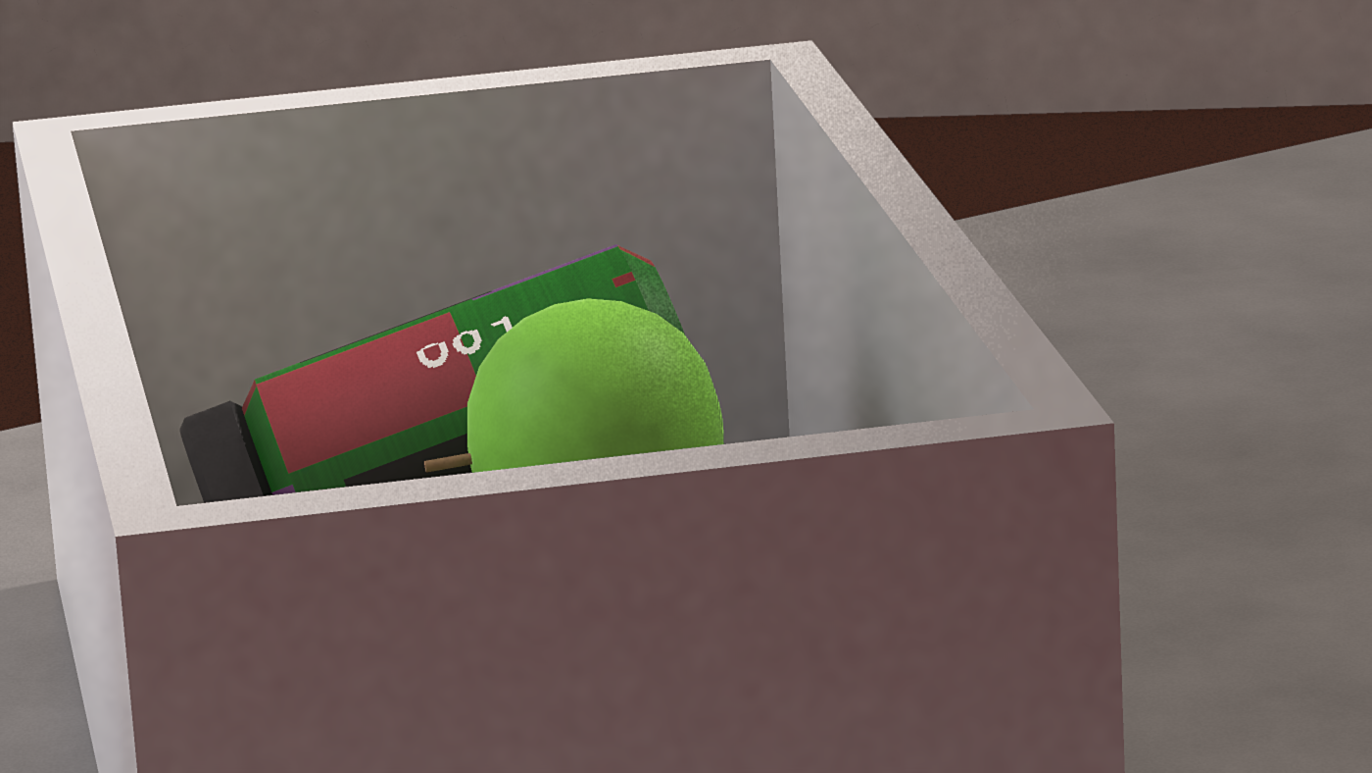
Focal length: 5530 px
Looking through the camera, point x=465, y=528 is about 109 cm away.
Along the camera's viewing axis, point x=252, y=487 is 124 cm out.
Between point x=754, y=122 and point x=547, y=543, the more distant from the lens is point x=754, y=122.
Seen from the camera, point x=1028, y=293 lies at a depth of 157 cm.
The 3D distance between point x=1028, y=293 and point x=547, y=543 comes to 50 cm.
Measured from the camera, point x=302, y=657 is 109 cm away.
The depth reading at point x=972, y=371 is 117 cm.
